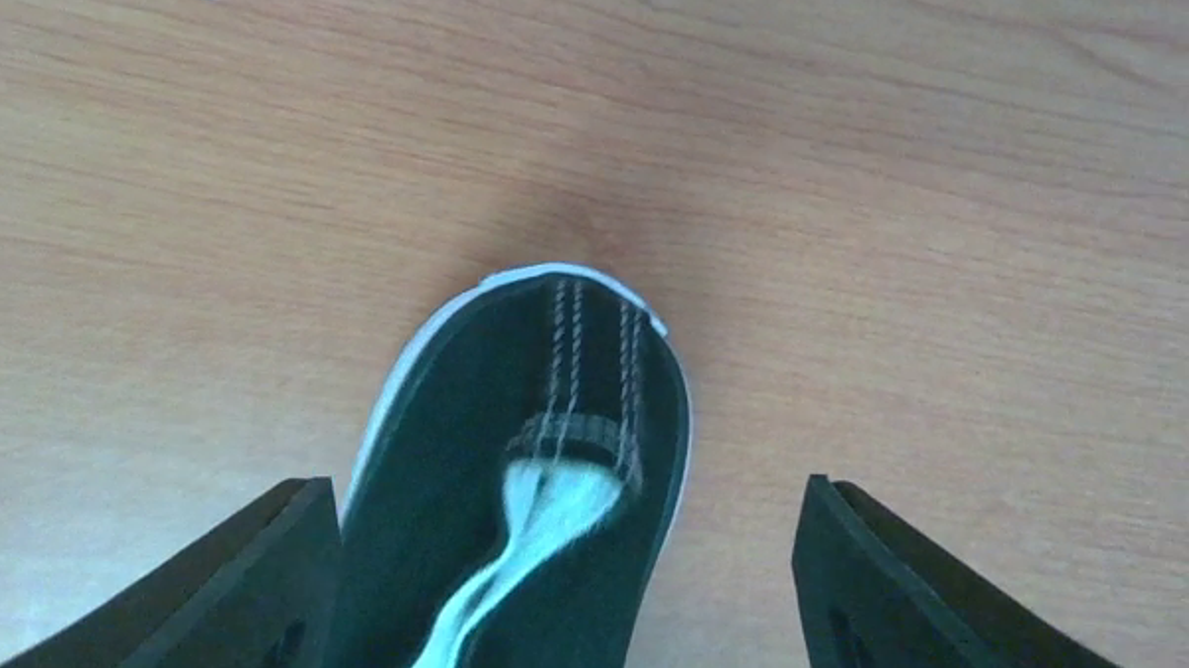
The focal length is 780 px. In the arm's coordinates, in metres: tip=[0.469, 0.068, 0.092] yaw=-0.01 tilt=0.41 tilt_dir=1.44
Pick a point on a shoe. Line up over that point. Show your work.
Shoe: pixel (520, 477)
Going straight down, the gripper lands at: (558, 451)
Error right in the image ≈ -0.006 m
Error up in the image ≈ -0.005 m
Image right, in the arm's axes = (cos(yaw), sin(yaw)) = (cos(-0.01), sin(-0.01)) = (1.000, -0.010)
Image up, in the arm's axes = (-sin(yaw), cos(yaw)) = (0.010, 1.000)
Move = error right * image right + error up * image up = -0.006 * (1.000, -0.010) + (-0.005) * (0.010, 1.000) = (-0.006, -0.005) m
New position = tip + move = (0.469, 0.068) + (-0.006, -0.005) = (0.463, 0.063) m
Length of the move = sqrt((-0.006)^2 + (-0.005)^2) = 0.008 m
Lined up before the move (within 0.02 m)? 0.008 < 0.02, so yes
